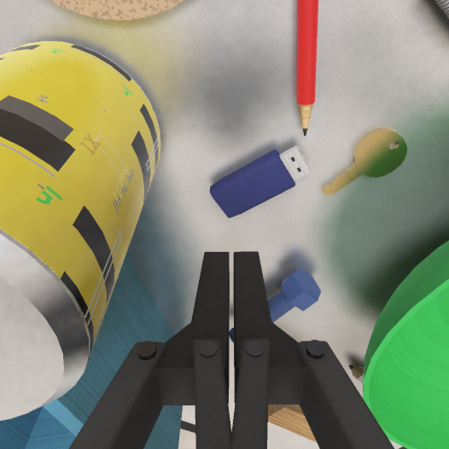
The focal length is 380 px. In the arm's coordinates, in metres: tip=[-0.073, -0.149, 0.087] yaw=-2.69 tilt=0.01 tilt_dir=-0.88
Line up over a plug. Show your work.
Plug: pixel (259, 181)
Where the gripper would land: (231, 193)
Error right in the picture: about 0.012 m
Error up in the picture: about 0.006 m
Picture right, in the arm's axes = (cos(yaw), sin(yaw)) = (cos(-2.69), sin(-2.69)) = (-0.900, -0.436)
Picture up, in the arm's axes = (-sin(yaw), cos(yaw)) = (0.436, -0.900)
Move = error right * picture right + error up * picture up = 0.012 * (-0.900, -0.436) + 0.006 * (0.436, -0.900) = (-0.008, -0.011) m
Goal = tip + move = (-0.073, -0.149) + (-0.008, -0.011) = (-0.081, -0.160) m
Distance to move = sqrt((-0.008)^2 + (-0.011)^2) = 0.014 m
Lined up before the move (within 0.02 m)? 0.014 < 0.02, so yes
